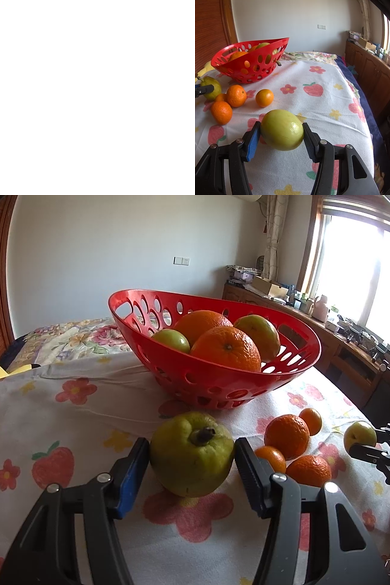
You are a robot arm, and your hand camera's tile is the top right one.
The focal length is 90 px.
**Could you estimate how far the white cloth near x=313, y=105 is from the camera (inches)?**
6.9

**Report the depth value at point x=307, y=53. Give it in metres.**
1.149

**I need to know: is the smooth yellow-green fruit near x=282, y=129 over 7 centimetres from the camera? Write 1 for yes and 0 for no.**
1

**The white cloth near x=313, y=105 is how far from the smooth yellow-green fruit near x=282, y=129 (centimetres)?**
10.3

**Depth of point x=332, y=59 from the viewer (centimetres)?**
105.7

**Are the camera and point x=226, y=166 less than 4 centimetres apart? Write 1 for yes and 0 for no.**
0

